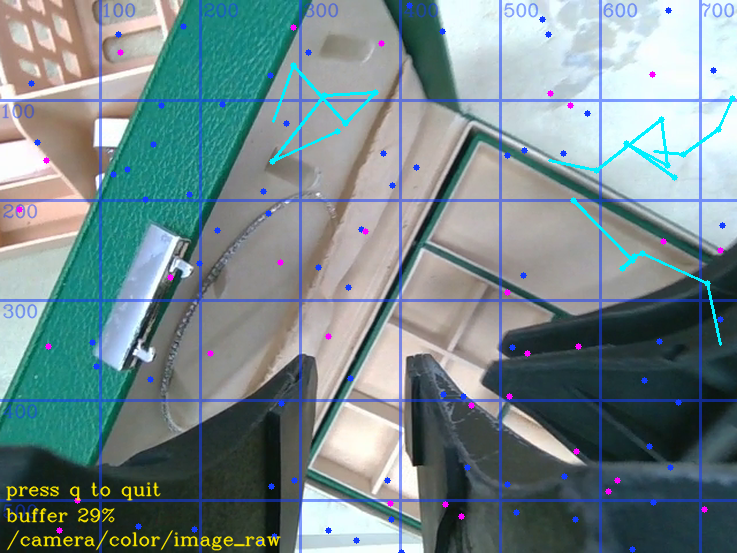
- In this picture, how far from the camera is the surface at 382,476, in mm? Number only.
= 290
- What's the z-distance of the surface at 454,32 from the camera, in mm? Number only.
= 317
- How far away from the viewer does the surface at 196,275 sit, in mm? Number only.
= 121
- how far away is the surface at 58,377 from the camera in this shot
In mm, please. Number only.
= 114
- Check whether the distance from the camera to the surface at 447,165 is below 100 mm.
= No.
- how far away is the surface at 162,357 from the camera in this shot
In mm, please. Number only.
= 123
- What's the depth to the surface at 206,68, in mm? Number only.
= 108
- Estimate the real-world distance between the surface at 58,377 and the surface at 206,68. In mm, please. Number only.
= 76
